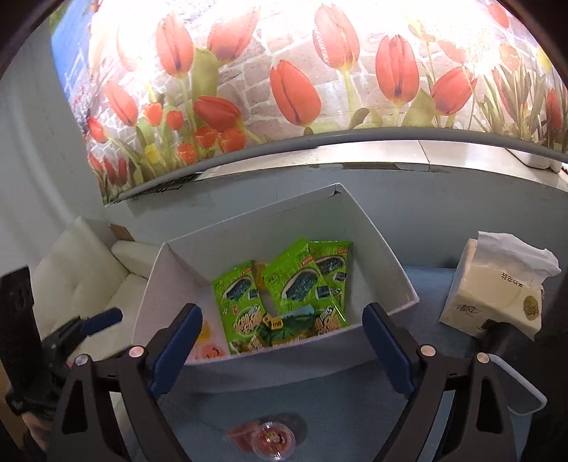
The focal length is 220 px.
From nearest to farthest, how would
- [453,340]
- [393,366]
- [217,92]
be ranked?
[393,366] → [453,340] → [217,92]

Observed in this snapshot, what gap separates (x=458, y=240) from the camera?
0.32m

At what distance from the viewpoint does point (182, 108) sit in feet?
0.98

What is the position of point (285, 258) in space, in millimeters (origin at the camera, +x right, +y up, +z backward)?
(7, -17, -292)

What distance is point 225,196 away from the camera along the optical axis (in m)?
0.49

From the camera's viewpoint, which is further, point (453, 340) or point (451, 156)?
point (451, 156)

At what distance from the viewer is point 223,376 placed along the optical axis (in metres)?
0.21

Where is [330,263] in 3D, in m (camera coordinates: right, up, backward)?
(0.070, -0.024, -0.299)

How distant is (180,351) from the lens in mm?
81

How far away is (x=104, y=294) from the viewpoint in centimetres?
88.3

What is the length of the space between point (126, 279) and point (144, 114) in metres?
1.00

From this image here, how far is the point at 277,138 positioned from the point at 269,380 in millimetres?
338

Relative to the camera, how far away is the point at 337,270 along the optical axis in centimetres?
28.7

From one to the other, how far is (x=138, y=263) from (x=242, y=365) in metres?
0.95

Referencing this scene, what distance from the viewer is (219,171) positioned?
45.1cm

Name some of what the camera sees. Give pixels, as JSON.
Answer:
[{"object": "tissue pack", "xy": [497, 291]}]

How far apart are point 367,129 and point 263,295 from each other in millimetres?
281
